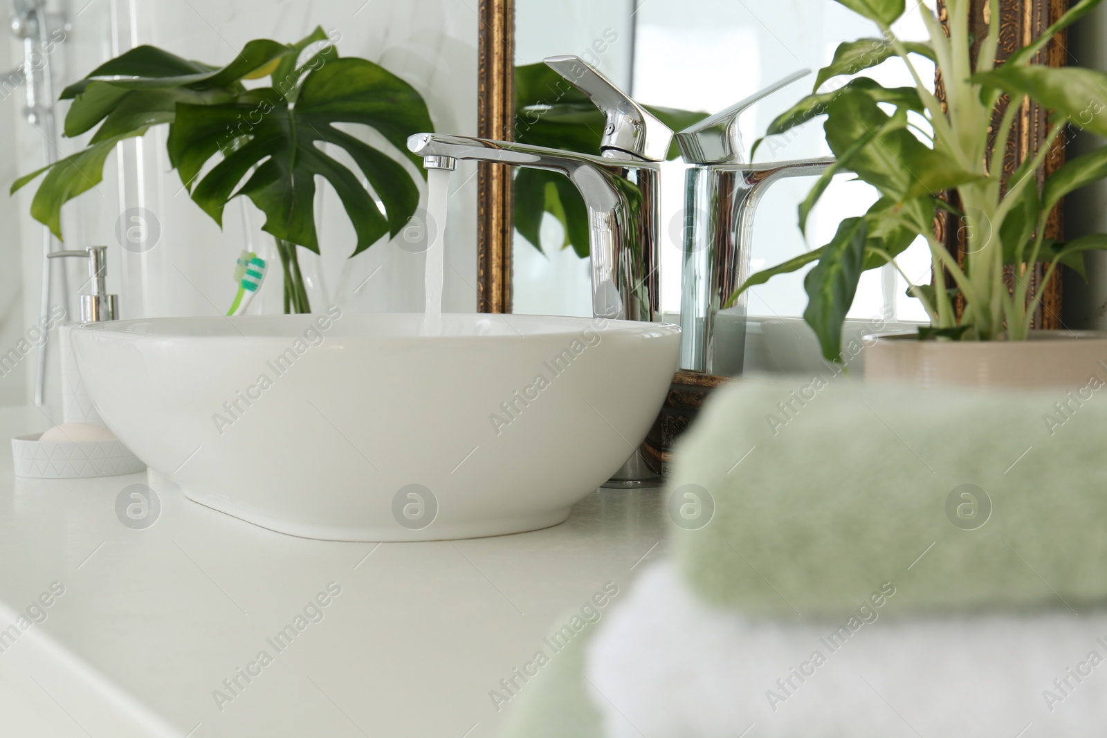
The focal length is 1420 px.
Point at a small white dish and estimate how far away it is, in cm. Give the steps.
Position in the image: (72, 458)
Edge pixels: (12, 456), (145, 465)
Span in pixels = sqrt((145 - 12)^2 + (465 - 456)^2) = 133 px
Physical span: about 10.7 cm
Depth = focal length * physical span / span in pixels = 1420 * 10.7 / 133 = 114.2 cm
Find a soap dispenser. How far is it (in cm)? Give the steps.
Position in the image: (77, 405)
Edge pixels: (69, 478), (95, 245)
Span in pixels = sqrt((95 - 69)^2 + (478 - 245)^2) = 234 px
Physical span: about 19.1 cm
Depth = focal length * physical span / span in pixels = 1420 * 19.1 / 234 = 115.9 cm
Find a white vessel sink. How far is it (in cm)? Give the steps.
Position in the image: (380, 415)
Edge pixels: (101, 411), (650, 420)
Span in pixels = sqrt((650 - 101)^2 + (420 - 411)^2) = 549 px
Physical span: about 34.7 cm
Depth = focal length * physical span / span in pixels = 1420 * 34.7 / 549 = 89.8 cm
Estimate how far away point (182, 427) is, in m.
0.919
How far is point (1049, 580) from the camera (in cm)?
57.2
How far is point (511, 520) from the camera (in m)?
0.933
